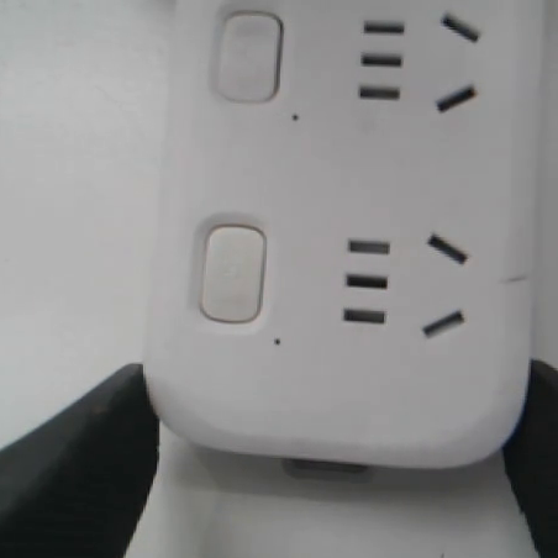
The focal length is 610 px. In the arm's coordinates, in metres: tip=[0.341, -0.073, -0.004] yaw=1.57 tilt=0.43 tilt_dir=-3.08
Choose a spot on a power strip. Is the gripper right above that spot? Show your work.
Power strip: at (340, 314)
Where the gripper would land: (336, 430)
Gap right in the image ≈ 0.000 m
Gap up in the image ≈ 0.023 m
Image right, in the arm's axes = (cos(yaw), sin(yaw)) = (cos(1.57), sin(1.57)) = (0.001, 1.000)
Image up, in the arm's axes = (-sin(yaw), cos(yaw)) = (-1.000, 0.001)
Move = gap right * image right + gap up * image up = 0.000 * (0.001, 1.000) + 0.023 * (-1.000, 0.001) = (-0.023, 0.000) m
New position = tip + move = (0.341, -0.073) + (-0.023, 0.000) = (0.318, -0.073) m
Length of the move = sqrt((-0.023)^2 + 0.000^2) = 0.023 m
Lined up (within 0.02 m)? 0.023 >= 0.02, so no
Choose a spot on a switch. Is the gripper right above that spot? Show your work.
Switch: at (249, 52)
Where the gripper would land: (336, 430)
Gap right in the image ≈ -0.017 m
Gap up in the image ≈ 0.073 m
Image right, in the arm's axes = (cos(yaw), sin(yaw)) = (cos(1.57), sin(1.57)) = (0.001, 1.000)
Image up, in the arm's axes = (-sin(yaw), cos(yaw)) = (-1.000, 0.001)
Move = gap right * image right + gap up * image up = -0.017 * (0.001, 1.000) + 0.073 * (-1.000, 0.001) = (-0.073, -0.017) m
New position = tip + move = (0.341, -0.073) + (-0.073, -0.017) = (0.268, -0.090) m
Length of the move = sqrt((-0.073)^2 + (-0.017)^2) = 0.075 m
Lined up (within 0.02 m)? 0.075 >= 0.02, so no
